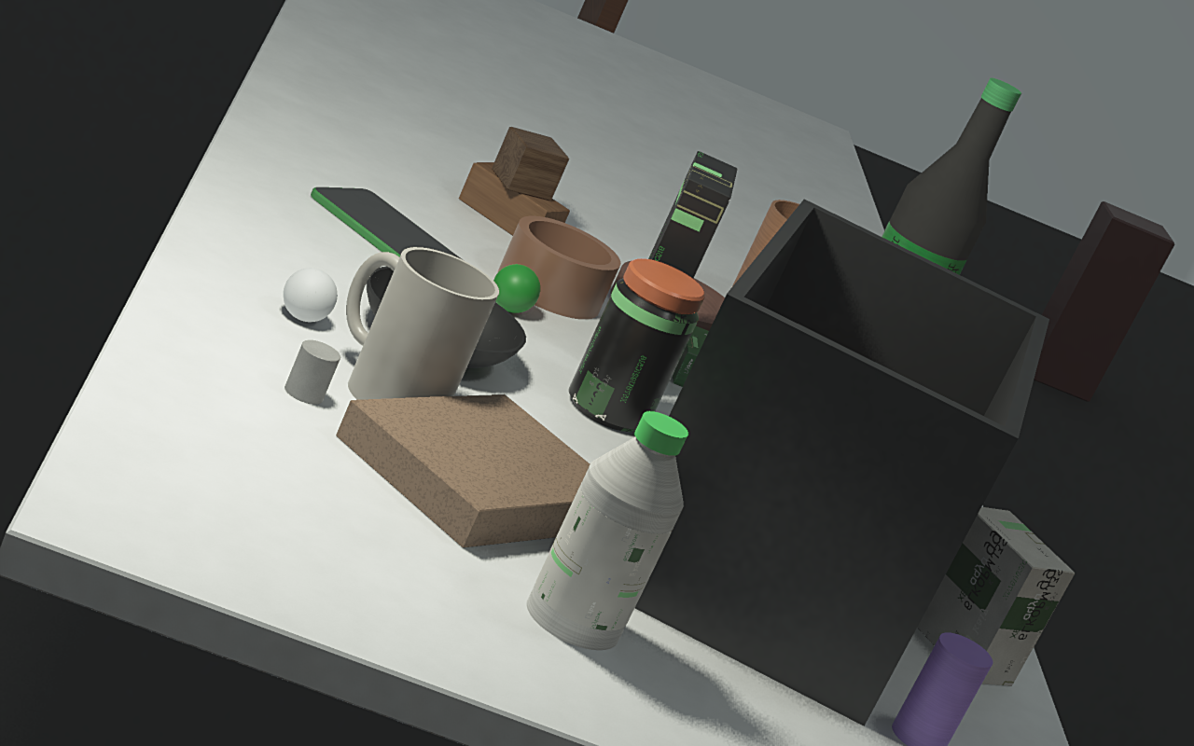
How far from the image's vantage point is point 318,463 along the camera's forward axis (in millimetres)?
1545

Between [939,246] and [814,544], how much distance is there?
60.8cm

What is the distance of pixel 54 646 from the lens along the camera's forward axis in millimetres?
2642

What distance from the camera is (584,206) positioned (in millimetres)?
2283

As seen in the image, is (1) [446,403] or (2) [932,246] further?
(2) [932,246]

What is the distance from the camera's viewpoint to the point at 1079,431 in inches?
193.89

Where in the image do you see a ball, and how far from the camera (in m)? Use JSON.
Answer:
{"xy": [310, 295], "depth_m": 1.724}

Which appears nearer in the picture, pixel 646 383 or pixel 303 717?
pixel 646 383

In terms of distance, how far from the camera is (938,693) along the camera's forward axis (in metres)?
1.51

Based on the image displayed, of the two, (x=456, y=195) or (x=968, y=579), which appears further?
(x=456, y=195)

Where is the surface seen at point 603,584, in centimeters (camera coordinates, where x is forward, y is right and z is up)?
(144.8, 0.4, -12.9)

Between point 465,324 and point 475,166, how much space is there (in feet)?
1.71

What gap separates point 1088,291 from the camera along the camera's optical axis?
5.04 metres

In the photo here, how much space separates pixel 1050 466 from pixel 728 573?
10.563 ft

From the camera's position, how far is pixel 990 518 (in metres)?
1.67

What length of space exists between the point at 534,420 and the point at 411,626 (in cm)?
30.8

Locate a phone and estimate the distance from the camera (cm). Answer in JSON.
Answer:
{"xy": [375, 220], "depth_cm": 198.1}

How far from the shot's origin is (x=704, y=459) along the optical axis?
1506 millimetres

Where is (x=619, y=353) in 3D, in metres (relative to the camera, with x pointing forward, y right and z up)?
(1.780, 0.017, 0.014)
